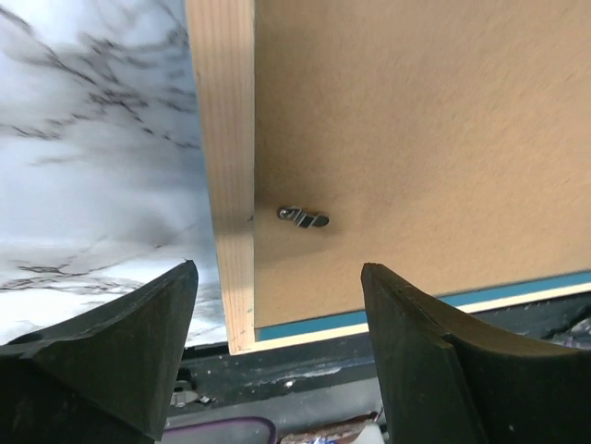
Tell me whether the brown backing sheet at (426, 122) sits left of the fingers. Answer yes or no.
no

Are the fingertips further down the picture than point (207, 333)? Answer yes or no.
no

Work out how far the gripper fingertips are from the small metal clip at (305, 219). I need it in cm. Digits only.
2.6

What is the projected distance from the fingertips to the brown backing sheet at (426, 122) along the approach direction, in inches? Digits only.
1.4

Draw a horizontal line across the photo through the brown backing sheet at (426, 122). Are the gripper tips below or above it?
below

